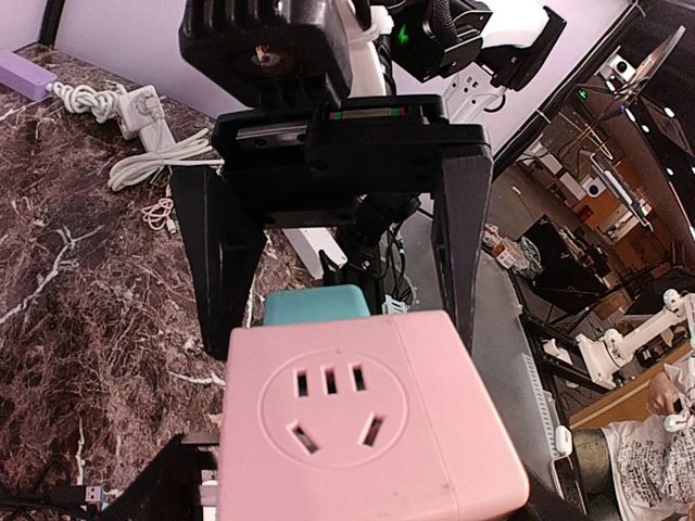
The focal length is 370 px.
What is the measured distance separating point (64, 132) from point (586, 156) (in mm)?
3944

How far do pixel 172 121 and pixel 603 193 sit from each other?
4.092 metres

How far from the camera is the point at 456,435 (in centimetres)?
6.7

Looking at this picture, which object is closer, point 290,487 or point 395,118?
point 290,487

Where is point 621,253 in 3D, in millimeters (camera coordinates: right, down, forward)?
(3237, -98, 3402)

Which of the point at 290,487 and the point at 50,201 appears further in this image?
the point at 50,201

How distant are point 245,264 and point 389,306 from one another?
1.315 feet

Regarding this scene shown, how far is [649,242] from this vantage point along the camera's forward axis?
3195mm

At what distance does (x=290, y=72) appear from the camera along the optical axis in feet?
0.334

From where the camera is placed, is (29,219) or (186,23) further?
(29,219)

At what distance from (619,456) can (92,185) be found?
1.038m

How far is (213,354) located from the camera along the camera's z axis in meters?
0.152

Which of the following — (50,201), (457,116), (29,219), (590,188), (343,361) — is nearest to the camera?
(343,361)

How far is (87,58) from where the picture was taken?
1.925 feet

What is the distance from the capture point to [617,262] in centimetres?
340.5

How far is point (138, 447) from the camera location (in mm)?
251

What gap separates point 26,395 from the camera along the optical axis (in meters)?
0.217

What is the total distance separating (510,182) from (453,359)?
4.004 meters

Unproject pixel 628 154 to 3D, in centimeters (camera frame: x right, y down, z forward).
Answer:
(287.7, -106.4, 281.0)

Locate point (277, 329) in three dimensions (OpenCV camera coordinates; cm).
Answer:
(-1.6, 1.7, 9.4)

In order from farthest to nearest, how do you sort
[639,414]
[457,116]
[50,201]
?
[639,414] > [457,116] > [50,201]

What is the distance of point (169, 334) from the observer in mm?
337

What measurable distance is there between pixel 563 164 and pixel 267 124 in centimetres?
381.9
